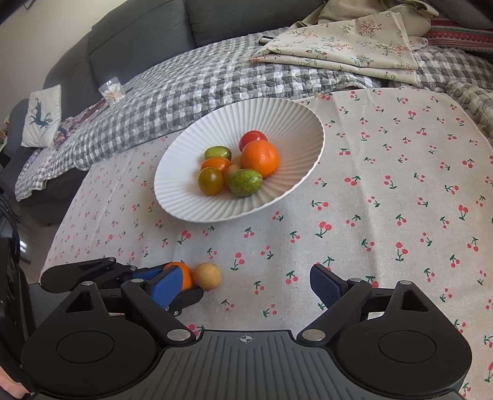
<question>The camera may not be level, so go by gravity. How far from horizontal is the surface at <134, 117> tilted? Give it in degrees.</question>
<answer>29°</answer>
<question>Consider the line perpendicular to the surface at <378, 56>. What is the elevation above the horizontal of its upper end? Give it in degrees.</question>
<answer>85°</answer>
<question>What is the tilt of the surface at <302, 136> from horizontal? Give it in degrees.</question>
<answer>26°</answer>
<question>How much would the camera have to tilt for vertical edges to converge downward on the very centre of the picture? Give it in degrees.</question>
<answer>43°</answer>
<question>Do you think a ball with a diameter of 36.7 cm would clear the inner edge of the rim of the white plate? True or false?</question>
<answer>false</answer>
